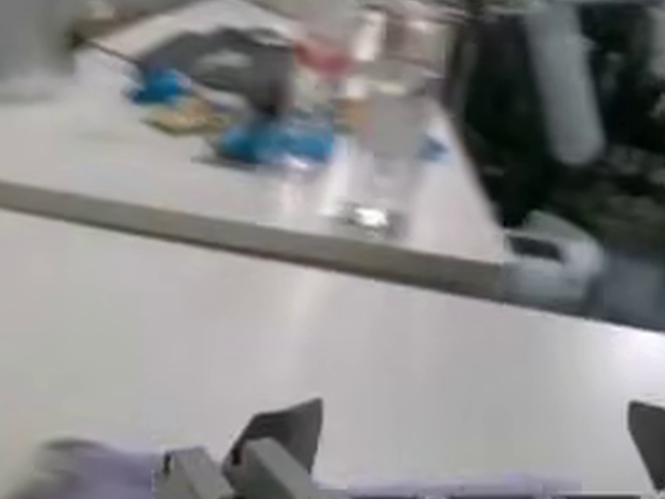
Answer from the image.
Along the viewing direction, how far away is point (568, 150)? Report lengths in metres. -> 2.295 m
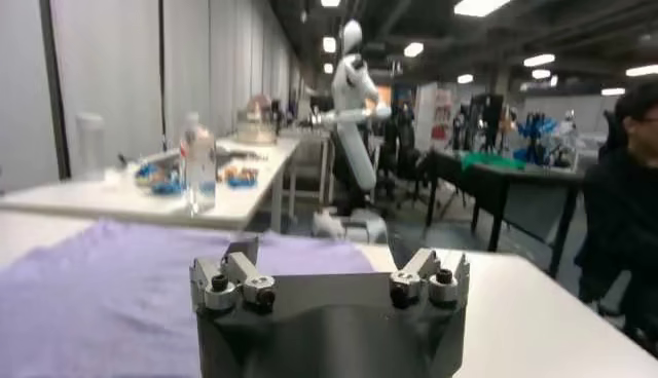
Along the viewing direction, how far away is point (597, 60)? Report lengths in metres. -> 3.634 m
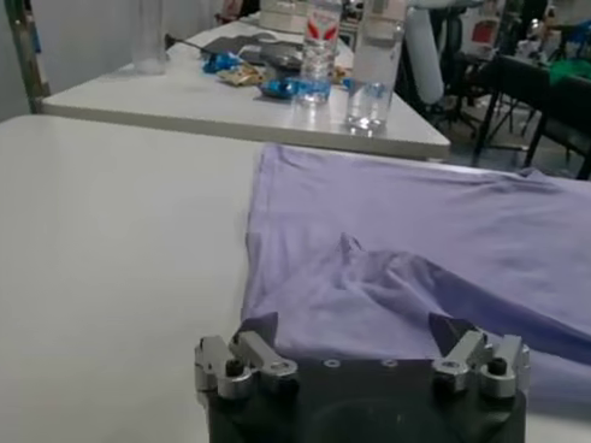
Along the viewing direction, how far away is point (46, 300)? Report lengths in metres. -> 0.238 m
